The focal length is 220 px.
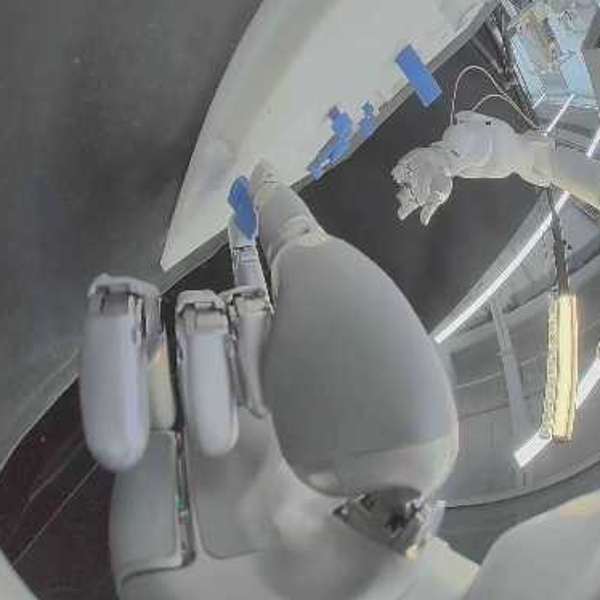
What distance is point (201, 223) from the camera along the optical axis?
152 mm

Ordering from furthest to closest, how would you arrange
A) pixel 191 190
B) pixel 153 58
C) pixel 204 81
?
1. pixel 191 190
2. pixel 204 81
3. pixel 153 58

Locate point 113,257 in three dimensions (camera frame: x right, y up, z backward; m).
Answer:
(-0.099, 0.015, -0.088)

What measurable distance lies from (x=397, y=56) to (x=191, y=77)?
0.476 feet

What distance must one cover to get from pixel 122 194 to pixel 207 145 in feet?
0.13

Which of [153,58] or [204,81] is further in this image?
[204,81]

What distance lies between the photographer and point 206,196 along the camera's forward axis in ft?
0.39

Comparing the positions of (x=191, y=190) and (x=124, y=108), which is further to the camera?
(x=191, y=190)

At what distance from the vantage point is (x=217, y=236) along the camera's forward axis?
0.778 feet

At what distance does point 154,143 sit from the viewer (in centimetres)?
5.8

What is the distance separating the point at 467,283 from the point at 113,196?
66.62 inches

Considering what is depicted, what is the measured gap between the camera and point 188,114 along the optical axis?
0.06 meters

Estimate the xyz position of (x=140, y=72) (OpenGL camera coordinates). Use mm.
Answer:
(-41, 44, -32)

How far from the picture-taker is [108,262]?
0.09 m

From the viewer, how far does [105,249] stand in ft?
0.25

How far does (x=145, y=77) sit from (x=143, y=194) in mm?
50

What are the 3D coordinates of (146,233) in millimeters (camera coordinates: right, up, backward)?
(-87, 28, -102)

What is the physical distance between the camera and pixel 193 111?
6.0cm

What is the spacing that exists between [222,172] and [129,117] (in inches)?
2.69

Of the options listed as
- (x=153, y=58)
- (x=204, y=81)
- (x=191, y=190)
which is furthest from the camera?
(x=191, y=190)

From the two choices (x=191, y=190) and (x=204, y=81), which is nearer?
(x=204, y=81)

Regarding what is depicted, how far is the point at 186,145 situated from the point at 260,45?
0.05 meters

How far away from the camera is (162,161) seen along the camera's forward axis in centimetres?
6.9
